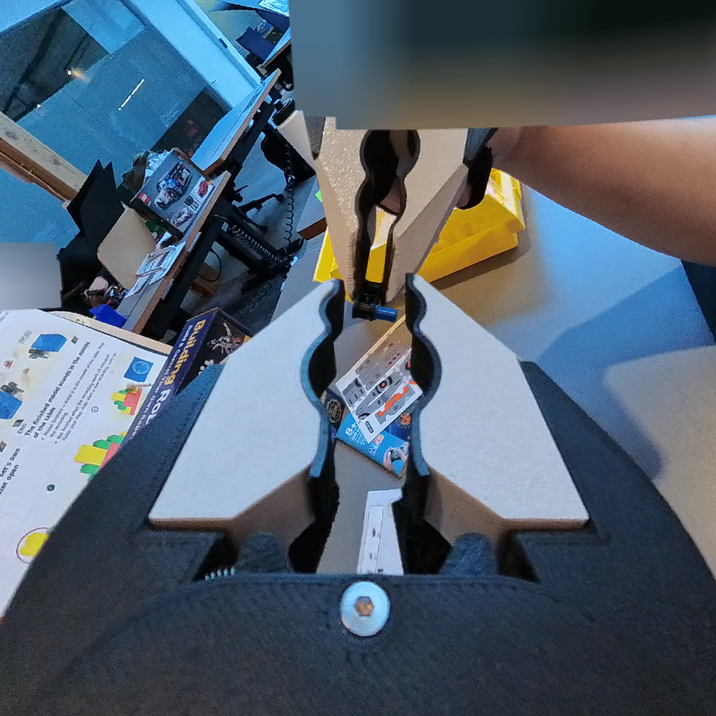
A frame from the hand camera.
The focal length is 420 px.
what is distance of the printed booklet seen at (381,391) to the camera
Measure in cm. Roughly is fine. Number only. 55
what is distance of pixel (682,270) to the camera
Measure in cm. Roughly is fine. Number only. 37
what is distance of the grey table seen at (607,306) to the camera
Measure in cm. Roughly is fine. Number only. 40
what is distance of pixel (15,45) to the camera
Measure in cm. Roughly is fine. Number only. 392
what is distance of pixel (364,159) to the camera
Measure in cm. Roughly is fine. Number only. 16
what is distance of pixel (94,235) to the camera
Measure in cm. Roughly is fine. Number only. 167
